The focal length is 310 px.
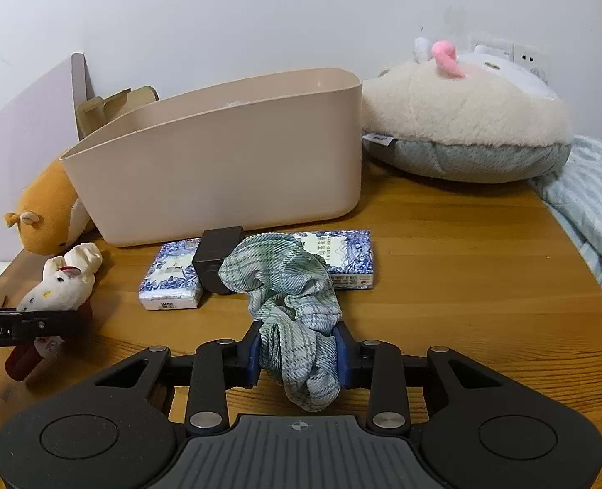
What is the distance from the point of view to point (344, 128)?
22.0 centimetres

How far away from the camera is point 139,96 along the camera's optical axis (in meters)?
0.486

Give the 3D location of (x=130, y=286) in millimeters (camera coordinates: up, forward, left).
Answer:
(-36, 247, 153)

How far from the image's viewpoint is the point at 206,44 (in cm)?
47.3

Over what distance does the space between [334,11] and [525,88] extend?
0.348 metres

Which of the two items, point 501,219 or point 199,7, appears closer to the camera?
point 501,219

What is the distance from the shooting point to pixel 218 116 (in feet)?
0.657

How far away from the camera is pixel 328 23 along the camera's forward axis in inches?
16.87

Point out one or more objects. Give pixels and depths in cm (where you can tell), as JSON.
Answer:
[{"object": "blue-and-white tissue packs", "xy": [172, 277], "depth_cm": 22.0}, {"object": "plaid green scrunchie", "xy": [296, 311], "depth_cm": 13.2}, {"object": "small black box", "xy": [217, 257]}]

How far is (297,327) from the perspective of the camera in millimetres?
124

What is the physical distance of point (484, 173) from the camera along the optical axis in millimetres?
250

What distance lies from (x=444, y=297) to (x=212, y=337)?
0.158 meters

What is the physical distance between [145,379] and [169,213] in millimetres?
212

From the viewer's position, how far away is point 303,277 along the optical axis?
13.4 centimetres

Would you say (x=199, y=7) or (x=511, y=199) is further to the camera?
(x=199, y=7)

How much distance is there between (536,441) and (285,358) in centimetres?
9.3

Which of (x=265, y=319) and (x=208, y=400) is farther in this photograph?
(x=265, y=319)

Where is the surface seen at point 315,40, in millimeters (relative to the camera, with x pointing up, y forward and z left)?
(351, 452, -25)
